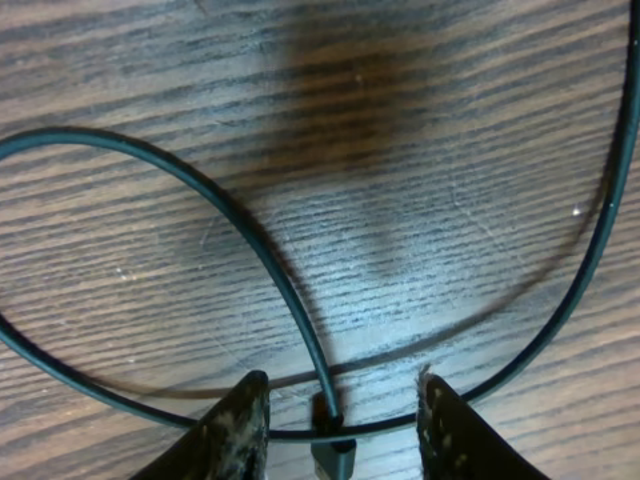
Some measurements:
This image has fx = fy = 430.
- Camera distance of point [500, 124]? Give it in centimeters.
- It's roughly 9.5 cm from the lens.
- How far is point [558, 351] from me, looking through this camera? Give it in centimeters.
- It's roughly 12.5 cm from the lens.
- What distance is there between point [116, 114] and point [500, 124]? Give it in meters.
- 0.084 m
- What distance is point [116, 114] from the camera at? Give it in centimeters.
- The depth is 9.6 cm.
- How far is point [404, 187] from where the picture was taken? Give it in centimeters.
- Around 10.2 cm.
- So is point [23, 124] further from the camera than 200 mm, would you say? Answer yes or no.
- No
